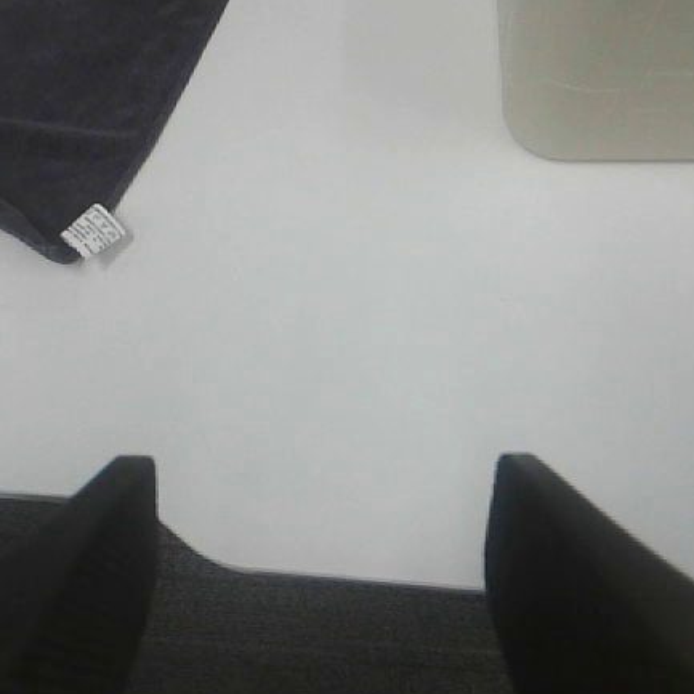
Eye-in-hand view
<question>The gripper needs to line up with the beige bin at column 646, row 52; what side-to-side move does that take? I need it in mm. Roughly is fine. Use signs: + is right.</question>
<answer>+138</answer>
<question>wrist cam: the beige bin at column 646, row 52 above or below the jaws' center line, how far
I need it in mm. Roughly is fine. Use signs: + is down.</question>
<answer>-51</answer>
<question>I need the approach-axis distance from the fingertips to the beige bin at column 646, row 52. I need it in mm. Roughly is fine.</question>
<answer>240</answer>
